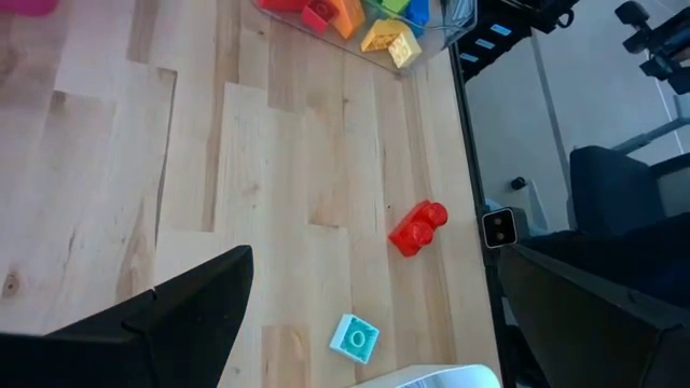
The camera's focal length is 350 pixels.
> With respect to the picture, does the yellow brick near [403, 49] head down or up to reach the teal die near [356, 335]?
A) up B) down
B
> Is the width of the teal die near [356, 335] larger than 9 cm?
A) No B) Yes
A
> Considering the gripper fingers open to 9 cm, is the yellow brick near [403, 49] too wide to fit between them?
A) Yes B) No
B
